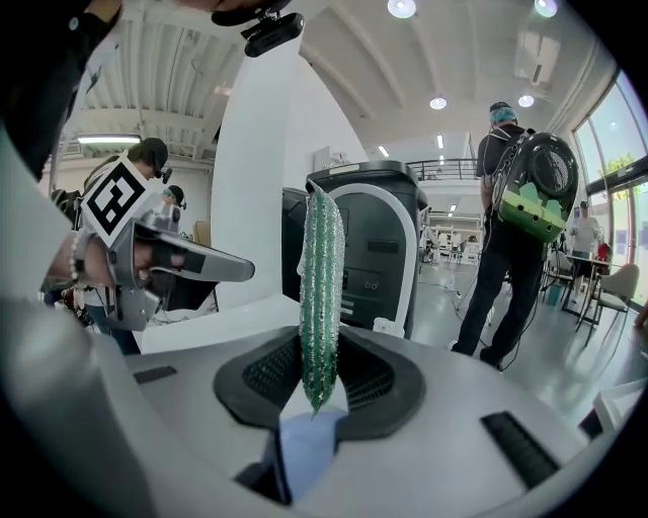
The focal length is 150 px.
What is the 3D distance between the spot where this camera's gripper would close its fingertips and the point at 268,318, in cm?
41.2

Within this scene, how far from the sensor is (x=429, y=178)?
4.352m

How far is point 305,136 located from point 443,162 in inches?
198.63

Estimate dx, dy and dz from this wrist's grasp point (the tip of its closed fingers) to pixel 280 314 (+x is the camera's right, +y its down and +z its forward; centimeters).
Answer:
(-13.8, 14.6, 36.9)

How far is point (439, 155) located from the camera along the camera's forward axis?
3.903m

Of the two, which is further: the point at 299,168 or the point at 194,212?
the point at 194,212

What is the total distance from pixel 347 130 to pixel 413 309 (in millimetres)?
3191

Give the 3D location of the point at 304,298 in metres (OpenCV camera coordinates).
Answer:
(-0.012, 0.026, 0.087)

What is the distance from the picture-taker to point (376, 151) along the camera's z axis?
15.308 feet

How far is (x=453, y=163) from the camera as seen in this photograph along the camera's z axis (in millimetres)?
3769

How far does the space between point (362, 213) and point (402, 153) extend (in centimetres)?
580.9

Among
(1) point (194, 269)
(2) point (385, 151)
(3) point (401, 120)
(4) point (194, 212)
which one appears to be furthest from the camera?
(2) point (385, 151)

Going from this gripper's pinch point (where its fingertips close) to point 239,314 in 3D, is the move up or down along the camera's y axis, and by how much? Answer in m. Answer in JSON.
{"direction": "down", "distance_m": 0.144}

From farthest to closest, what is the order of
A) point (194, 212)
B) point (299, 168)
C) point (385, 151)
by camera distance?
point (385, 151), point (194, 212), point (299, 168)

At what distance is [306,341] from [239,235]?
0.515m

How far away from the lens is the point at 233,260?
0.469ft

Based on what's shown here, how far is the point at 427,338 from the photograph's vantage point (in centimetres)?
104.8

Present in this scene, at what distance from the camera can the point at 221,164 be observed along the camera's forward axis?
0.408 meters

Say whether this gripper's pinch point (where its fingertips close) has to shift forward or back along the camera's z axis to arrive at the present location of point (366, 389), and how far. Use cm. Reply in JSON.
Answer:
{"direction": "back", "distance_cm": 4.0}

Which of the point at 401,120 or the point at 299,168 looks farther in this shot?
the point at 401,120

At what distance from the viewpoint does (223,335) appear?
0.340 meters

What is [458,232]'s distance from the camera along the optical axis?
13.820 feet

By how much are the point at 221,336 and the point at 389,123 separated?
6091 mm

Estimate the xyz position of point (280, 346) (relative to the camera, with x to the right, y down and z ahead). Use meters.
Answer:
(-0.023, 0.050, 0.073)

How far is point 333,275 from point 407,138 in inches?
245.07

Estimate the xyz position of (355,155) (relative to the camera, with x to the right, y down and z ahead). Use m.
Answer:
(0.607, -1.934, 2.654)

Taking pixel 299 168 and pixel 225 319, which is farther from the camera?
pixel 299 168
